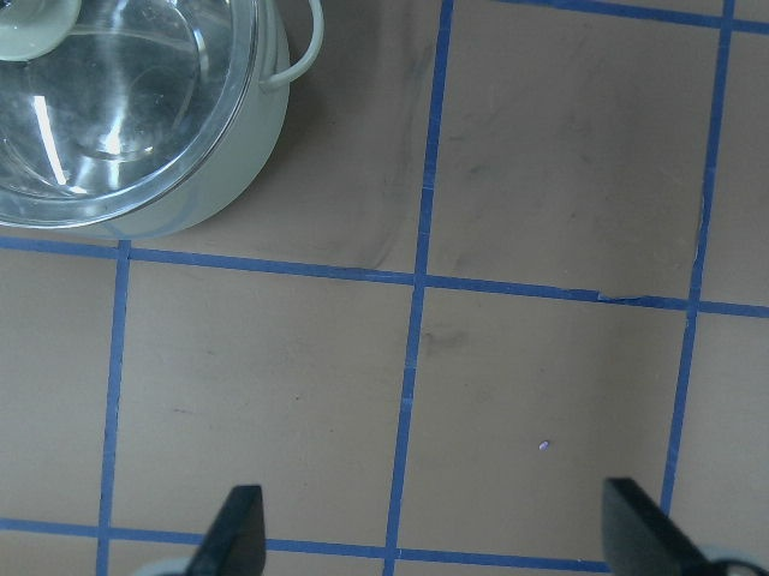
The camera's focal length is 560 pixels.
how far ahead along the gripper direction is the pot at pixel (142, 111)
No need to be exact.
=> It's 26cm.
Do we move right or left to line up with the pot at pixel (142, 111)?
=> Hmm, left.
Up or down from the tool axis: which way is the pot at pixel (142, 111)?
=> Shift up.
